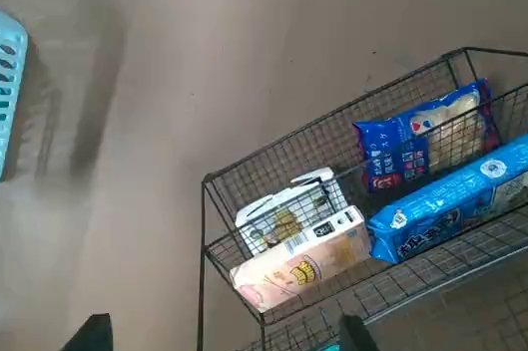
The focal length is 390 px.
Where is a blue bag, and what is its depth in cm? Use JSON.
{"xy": [522, 171], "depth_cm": 37.9}
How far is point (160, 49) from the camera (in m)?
0.56
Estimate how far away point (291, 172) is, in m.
0.59
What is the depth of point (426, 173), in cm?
53.7
